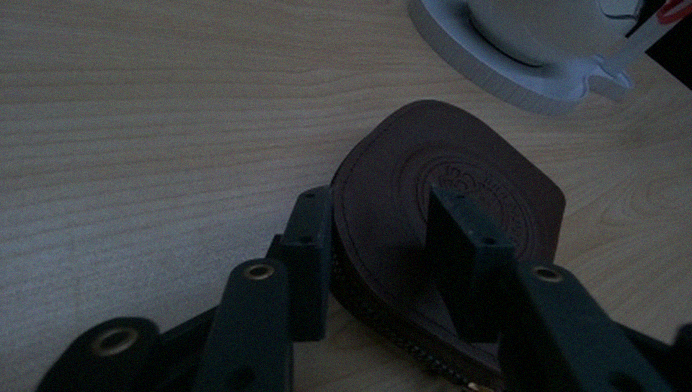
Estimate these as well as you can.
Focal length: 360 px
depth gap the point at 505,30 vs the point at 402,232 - 15.9 centimeters
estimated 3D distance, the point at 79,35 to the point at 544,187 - 20.2 centimeters
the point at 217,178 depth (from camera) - 12.9 centimeters
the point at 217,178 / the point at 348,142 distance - 6.4 centimeters
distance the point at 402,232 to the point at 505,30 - 22.9 centimeters
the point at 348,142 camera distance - 16.6 centimeters
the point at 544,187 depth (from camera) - 14.9 centimeters
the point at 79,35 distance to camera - 14.3 centimeters
